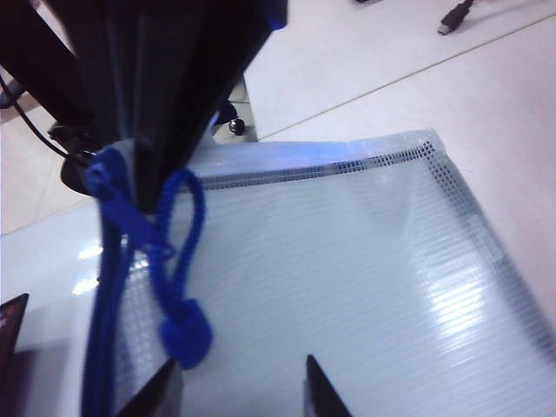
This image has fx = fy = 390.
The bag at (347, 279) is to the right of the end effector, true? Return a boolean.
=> true
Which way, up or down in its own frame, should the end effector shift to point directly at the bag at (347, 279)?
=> down
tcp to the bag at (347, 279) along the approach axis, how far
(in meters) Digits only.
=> 0.173
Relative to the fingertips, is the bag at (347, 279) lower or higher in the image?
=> higher
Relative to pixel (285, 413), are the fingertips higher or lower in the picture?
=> higher
